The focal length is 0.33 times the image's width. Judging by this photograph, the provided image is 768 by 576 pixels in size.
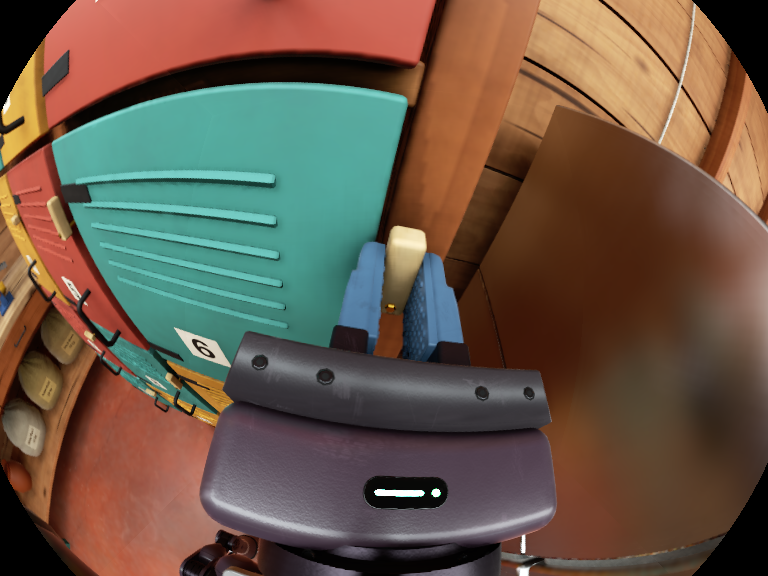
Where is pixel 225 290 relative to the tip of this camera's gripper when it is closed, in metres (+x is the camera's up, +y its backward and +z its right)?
(-0.008, -0.023, -0.117)

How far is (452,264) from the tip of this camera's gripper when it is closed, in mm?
552

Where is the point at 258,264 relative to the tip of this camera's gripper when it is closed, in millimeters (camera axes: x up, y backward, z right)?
(8, -5, -79)

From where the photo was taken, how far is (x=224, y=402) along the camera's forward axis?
394 mm

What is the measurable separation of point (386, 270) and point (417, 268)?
14mm

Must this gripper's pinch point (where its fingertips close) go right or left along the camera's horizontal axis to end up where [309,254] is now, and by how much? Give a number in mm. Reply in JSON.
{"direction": "left", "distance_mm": 45}

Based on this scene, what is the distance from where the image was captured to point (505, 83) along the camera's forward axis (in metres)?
0.076

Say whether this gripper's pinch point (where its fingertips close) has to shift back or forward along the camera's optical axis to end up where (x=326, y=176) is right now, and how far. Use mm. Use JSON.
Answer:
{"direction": "back", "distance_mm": 33}

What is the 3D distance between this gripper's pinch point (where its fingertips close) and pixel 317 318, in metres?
0.068

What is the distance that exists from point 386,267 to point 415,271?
0.013 metres

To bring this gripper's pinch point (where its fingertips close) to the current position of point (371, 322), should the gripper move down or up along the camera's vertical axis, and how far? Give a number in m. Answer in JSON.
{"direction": "down", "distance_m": 0.018}

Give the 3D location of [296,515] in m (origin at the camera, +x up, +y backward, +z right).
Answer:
(-0.046, -0.035, -0.018)

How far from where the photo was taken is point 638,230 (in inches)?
5.95

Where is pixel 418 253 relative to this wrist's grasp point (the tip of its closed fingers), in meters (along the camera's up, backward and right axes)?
(0.008, 0.026, 0.008)

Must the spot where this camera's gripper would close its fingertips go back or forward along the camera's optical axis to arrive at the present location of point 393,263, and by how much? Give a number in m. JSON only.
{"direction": "back", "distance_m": 0.022}

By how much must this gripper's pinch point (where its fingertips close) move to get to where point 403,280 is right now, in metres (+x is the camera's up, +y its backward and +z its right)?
(-0.003, 0.015, 0.003)

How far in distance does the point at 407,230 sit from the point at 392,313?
0.152ft

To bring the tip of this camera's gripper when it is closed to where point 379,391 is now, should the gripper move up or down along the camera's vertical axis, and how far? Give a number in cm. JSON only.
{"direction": "down", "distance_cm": 3.2}

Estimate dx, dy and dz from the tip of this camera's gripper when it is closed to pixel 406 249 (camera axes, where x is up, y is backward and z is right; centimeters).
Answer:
(1.0, 2.7, 0.3)

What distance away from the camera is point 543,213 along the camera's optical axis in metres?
0.317
